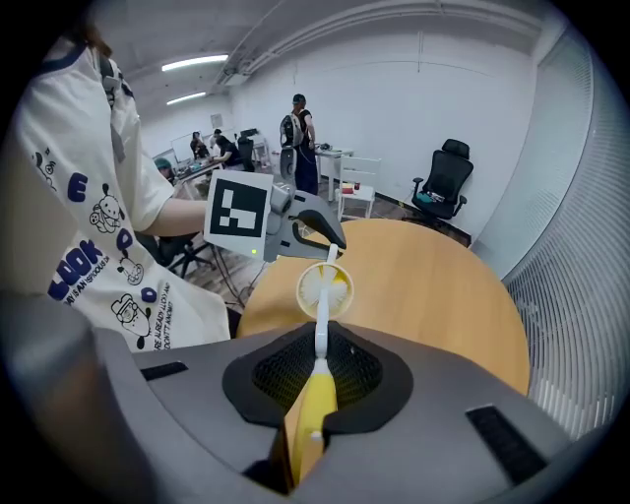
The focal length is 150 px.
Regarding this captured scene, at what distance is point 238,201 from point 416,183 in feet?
6.691

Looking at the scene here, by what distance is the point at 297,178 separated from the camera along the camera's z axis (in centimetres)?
189.4

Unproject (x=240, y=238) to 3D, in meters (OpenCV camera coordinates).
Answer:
(-0.078, -0.011, 0.133)

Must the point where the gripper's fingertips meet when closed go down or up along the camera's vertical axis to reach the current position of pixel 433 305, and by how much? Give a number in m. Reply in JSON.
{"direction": "down", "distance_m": 0.112}

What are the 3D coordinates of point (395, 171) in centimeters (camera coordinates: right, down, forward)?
(113.1, -120.5, 200.2)

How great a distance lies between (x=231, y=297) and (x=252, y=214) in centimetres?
137.3

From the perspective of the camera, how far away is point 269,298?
0.395 metres

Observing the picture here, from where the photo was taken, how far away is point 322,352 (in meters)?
0.093

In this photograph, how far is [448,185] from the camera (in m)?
1.430

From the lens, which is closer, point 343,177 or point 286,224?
point 286,224

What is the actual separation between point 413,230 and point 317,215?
1.936 ft

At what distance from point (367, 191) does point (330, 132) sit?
5.479 ft

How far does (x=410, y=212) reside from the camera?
214.6 centimetres

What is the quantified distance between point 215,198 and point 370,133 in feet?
8.729

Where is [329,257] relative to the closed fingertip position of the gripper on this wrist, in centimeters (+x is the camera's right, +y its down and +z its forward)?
(1.8, -4.2, 11.2)

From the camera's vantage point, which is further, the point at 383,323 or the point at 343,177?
the point at 343,177

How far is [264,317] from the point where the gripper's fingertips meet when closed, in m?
0.312

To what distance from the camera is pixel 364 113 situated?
176.6 cm

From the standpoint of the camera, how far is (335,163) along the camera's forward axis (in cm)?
227.7

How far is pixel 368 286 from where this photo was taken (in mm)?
425

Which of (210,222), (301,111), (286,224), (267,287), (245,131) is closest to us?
(210,222)

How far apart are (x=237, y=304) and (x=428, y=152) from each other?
9.185 feet

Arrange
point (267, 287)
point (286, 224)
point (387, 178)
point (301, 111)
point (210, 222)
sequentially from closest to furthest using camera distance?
1. point (210, 222)
2. point (286, 224)
3. point (267, 287)
4. point (301, 111)
5. point (387, 178)

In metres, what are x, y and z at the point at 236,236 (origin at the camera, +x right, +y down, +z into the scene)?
(-0.081, -0.013, 0.132)

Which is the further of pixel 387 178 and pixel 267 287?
pixel 387 178

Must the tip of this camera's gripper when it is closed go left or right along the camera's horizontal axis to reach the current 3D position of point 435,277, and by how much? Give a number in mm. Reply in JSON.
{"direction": "right", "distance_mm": 400}

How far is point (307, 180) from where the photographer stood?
1925mm
